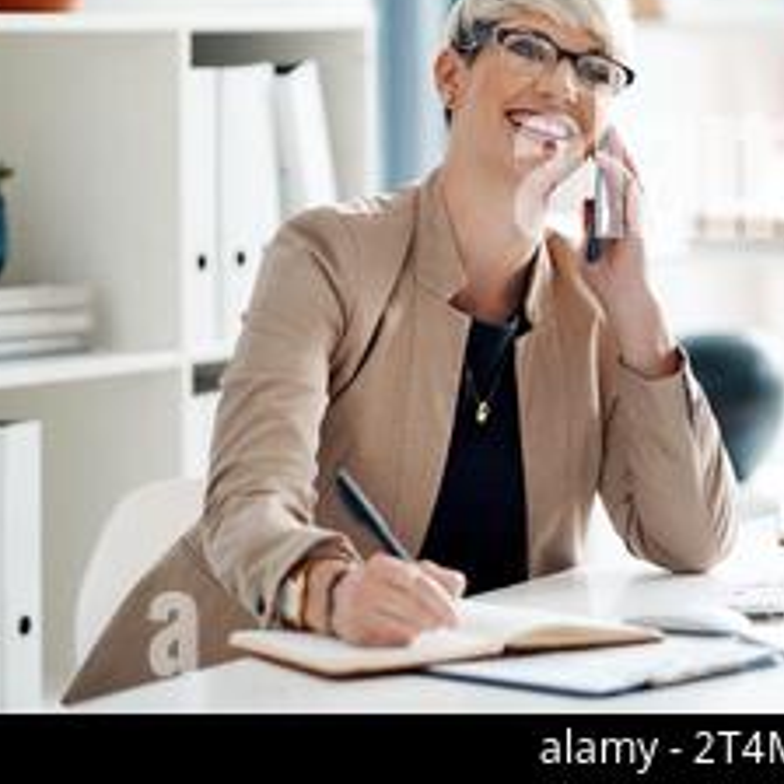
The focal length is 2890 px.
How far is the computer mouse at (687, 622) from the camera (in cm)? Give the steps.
Endpoints: (627, 622), (749, 622)
Real size ≈ 9.5 cm
Size in pixels = 749 − 627 = 122 px
Depth = focal length × real size ÷ size in pixels = 2890 × 9.5 ÷ 122 = 225.0 cm
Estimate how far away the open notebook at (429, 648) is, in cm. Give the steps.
Endpoints: (230, 640), (659, 635)
Real size ≈ 31.7 cm
Size in pixels = √((659 − 230)² + (640 − 635)²) = 429 px
Depth = focal length × real size ÷ size in pixels = 2890 × 31.7 ÷ 429 = 213.6 cm
